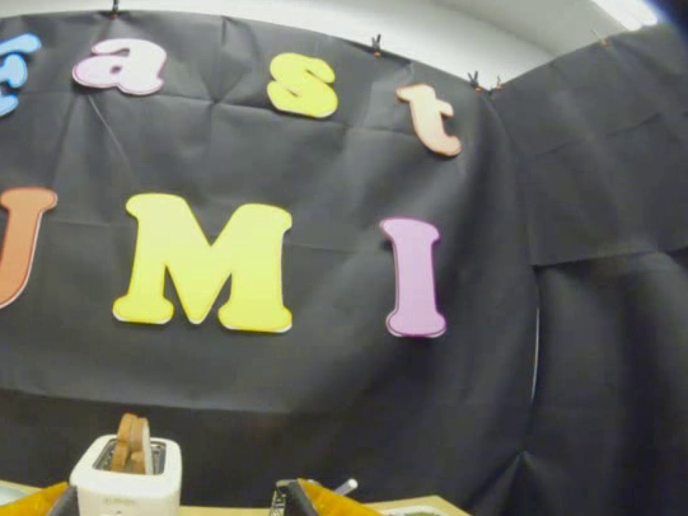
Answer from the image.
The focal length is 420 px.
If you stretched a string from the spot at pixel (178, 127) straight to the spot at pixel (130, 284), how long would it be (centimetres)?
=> Roughly 43.6 centimetres.
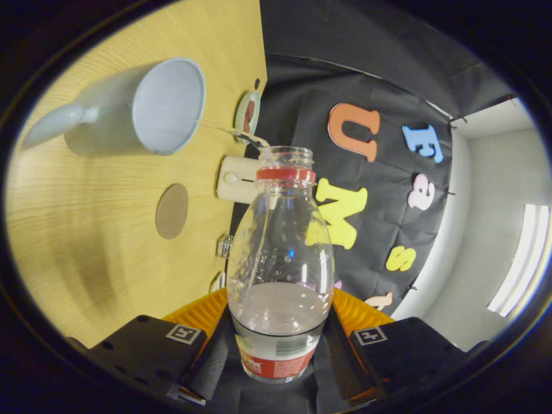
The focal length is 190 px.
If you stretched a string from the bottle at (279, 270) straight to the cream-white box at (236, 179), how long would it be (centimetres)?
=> Roughly 39.7 centimetres.
